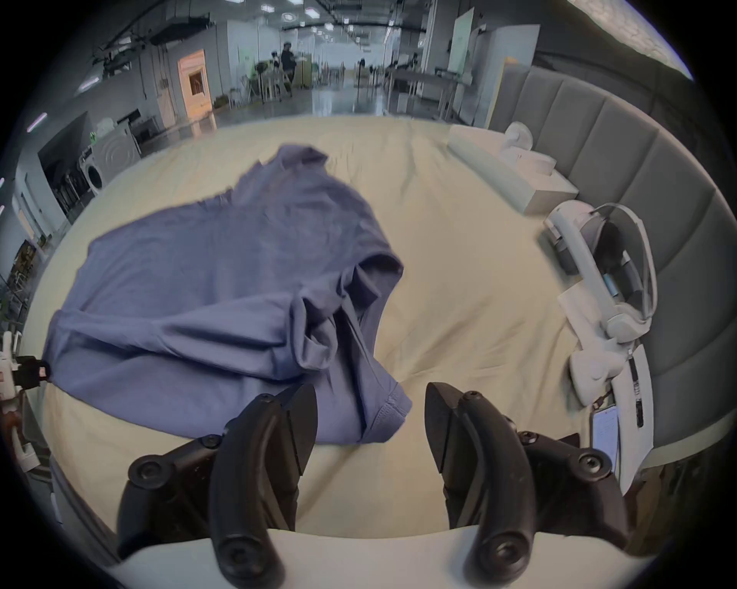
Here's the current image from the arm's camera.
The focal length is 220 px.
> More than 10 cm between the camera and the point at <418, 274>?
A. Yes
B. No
A
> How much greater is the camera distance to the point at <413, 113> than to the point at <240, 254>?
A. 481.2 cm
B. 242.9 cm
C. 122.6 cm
B
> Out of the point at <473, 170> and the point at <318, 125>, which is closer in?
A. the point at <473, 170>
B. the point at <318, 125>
A
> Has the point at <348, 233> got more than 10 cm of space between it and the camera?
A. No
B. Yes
B
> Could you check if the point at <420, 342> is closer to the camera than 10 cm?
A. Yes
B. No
B
